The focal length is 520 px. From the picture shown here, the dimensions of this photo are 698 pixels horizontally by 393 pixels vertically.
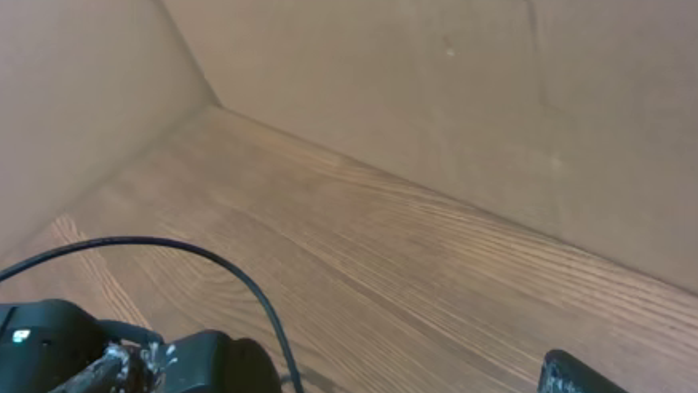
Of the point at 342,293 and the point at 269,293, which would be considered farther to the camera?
the point at 269,293

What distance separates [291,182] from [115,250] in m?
0.329

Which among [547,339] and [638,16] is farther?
[547,339]

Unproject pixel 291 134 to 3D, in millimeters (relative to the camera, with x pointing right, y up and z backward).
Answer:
(-106, 114, -957)

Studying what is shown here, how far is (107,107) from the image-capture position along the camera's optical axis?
1070 millimetres

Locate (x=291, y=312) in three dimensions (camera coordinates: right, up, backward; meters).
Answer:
(-0.070, -0.141, -0.638)

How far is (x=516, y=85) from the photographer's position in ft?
1.536

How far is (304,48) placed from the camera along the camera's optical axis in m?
0.712

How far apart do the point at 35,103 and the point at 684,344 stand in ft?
3.553

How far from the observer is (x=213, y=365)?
276mm

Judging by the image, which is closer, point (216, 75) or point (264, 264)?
point (264, 264)

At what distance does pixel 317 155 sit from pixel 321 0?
31.4 centimetres

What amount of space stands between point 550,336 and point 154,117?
3.110ft

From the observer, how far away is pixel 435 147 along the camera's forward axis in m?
0.634

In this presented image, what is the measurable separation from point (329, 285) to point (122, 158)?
69.4 cm

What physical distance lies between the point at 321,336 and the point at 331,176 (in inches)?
11.50

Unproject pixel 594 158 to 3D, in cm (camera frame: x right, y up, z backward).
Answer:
(22.0, 3.4, -45.9)

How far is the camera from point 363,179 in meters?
0.779

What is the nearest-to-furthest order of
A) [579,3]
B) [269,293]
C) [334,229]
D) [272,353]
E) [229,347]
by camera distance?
[229,347], [579,3], [272,353], [269,293], [334,229]

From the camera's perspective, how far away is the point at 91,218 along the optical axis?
1.001m

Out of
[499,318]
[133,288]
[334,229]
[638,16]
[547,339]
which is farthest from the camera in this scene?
[133,288]

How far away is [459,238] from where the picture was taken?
2.053 feet

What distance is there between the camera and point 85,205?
3.451 ft
